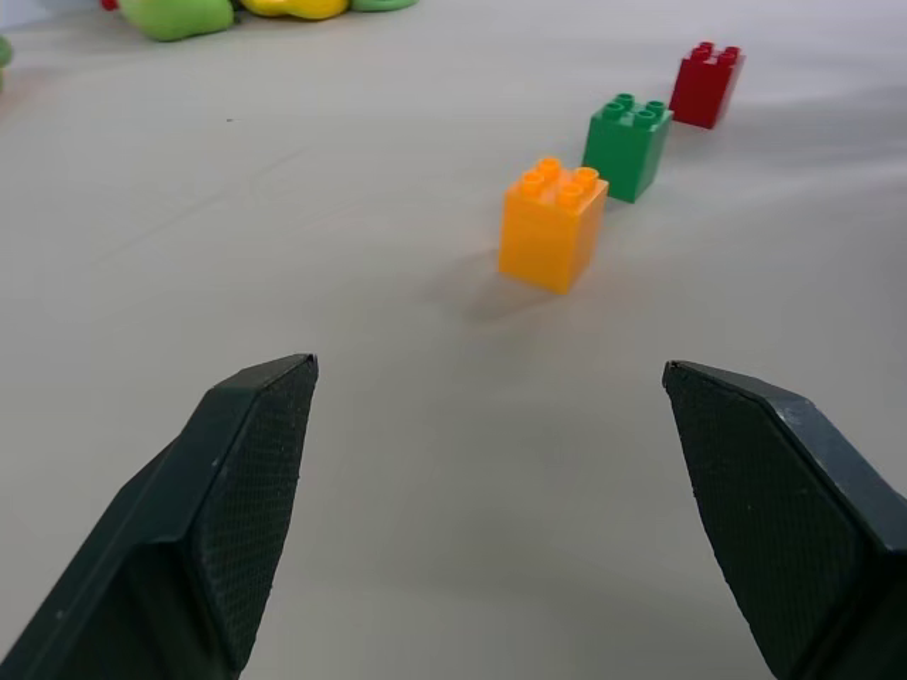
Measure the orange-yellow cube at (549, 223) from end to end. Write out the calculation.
True size ~ 4.8 cm
Endpoints: (534, 284), (563, 168)
Size in pixels = sqrt((563 - 534)**2 + (284 - 168)**2) = 120 px
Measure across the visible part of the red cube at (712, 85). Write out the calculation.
True size ~ 3.4 cm
Endpoints: (677, 75), (732, 91)
Size in pixels = sqrt((732 - 677)**2 + (91 - 75)**2) = 57 px
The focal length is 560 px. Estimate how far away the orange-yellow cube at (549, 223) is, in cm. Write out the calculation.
Depth = focal length * true size / size in pixels = 560 * 4.8 / 120 = 22.4 cm
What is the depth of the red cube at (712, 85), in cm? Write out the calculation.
Depth = focal length * true size / size in pixels = 560 * 3.4 / 57 = 33.4 cm
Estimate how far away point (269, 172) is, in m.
0.315
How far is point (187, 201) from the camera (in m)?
0.291
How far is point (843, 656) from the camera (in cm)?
6.0
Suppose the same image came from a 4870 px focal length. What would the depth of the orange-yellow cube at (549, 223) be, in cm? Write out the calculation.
Depth = focal length * true size / size in pixels = 4870 * 4.8 / 120 = 194.8 cm
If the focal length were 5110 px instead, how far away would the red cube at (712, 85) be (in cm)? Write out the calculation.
Depth = focal length * true size / size in pixels = 5110 * 3.4 / 57 = 304.8 cm
